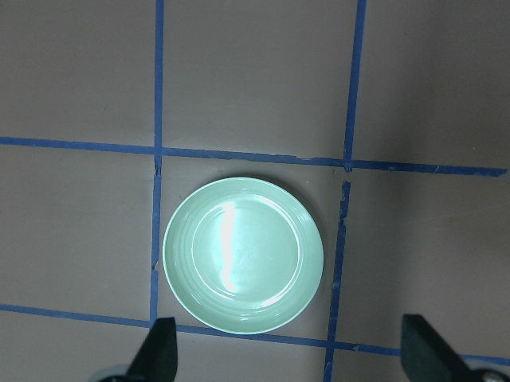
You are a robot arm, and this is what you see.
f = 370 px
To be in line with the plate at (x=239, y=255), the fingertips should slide 36 millimetres left.
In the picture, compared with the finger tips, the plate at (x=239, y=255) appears higher.
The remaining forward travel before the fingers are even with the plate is 317 millimetres.
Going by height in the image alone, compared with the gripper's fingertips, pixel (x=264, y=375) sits lower.
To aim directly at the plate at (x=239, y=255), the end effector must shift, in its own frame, down.
